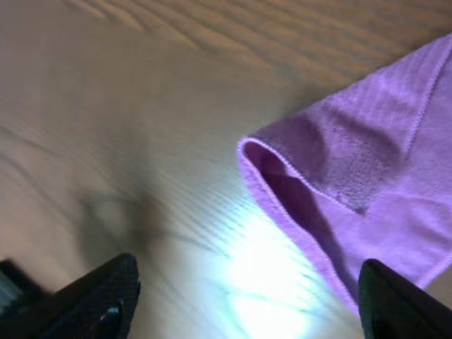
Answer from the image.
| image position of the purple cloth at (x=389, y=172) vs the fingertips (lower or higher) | higher |
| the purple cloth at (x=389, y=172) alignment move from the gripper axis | 10.3 centimetres to the right, then 2.4 centimetres down |
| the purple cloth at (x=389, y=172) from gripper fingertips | 16.7 centimetres |
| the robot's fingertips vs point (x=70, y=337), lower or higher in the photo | higher |
